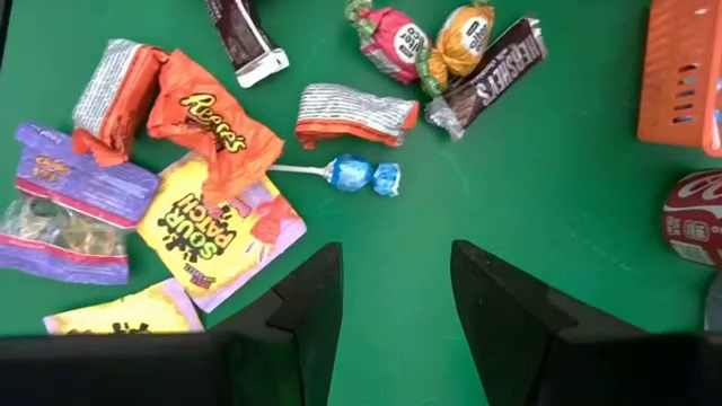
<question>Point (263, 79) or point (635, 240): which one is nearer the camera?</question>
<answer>point (263, 79)</answer>
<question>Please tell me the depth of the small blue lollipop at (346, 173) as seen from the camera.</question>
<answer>0.206 m</answer>
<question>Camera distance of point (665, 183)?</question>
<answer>0.249 m</answer>
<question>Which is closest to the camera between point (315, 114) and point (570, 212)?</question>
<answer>point (315, 114)</answer>
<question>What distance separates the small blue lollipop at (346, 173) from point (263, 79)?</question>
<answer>0.074 m</answer>
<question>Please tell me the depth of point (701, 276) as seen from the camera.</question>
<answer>0.260 m</answer>
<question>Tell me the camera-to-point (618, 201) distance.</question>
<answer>0.247 m</answer>
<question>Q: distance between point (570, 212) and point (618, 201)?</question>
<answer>0.036 m</answer>
